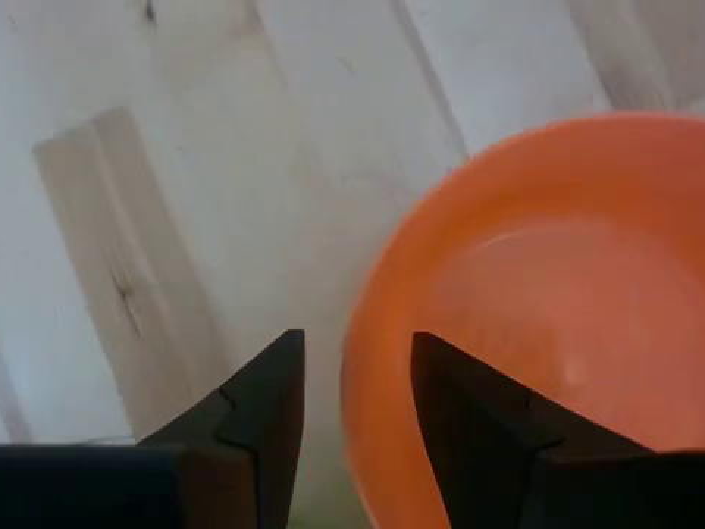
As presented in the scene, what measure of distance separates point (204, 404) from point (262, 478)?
0.014 meters

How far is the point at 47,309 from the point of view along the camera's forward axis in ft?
0.497

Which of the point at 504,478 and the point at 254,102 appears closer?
the point at 504,478

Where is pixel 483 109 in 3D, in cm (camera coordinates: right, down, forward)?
(3.9, -4.7, 14.8)

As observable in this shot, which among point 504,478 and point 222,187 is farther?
point 222,187

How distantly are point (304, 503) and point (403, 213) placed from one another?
95 millimetres

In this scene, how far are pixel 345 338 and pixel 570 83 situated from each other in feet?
0.331

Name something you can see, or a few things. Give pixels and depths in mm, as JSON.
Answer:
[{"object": "orange-red bowl", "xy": [577, 294], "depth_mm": 142}]

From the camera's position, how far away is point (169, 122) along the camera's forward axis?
0.152 meters

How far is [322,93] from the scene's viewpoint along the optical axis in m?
0.150

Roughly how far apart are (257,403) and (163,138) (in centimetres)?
11.4

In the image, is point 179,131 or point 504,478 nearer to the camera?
point 504,478

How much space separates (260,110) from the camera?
0.495 feet

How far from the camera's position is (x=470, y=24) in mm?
149

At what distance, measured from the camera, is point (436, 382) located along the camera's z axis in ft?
0.293

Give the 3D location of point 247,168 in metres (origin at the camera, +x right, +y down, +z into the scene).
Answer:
(-0.034, -0.031, 0.150)

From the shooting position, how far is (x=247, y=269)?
14.9 centimetres

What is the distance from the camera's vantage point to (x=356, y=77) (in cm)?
15.0
